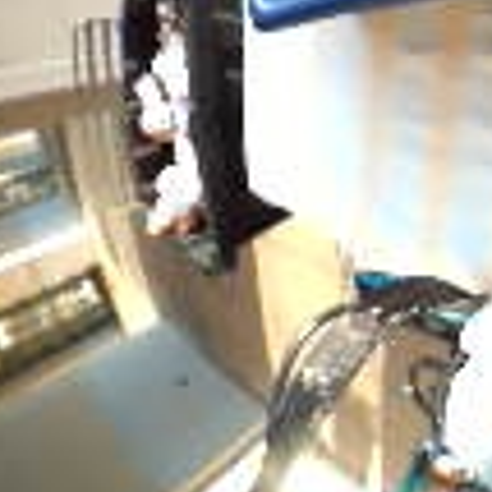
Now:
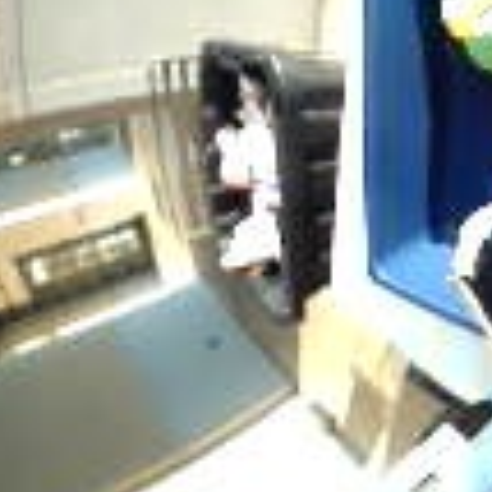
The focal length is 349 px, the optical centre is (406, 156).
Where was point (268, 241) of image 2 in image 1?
[190, 184]
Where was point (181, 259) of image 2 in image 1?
[139, 300]
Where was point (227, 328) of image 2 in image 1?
[195, 366]
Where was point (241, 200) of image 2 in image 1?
[166, 156]
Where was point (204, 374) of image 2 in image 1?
[179, 416]
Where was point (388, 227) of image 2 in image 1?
out of view
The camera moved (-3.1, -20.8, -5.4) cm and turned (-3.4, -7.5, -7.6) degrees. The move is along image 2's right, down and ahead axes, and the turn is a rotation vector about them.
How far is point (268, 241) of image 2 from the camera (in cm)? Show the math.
Match in image 1: (190, 184)
Lens distortion: too large to triangulate
Depth by eye ~ 68.3 cm
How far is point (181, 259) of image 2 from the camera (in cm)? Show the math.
Match in image 1: (139, 300)
Lens distortion: too large to triangulate
Depth by eye ~ 406.1 cm
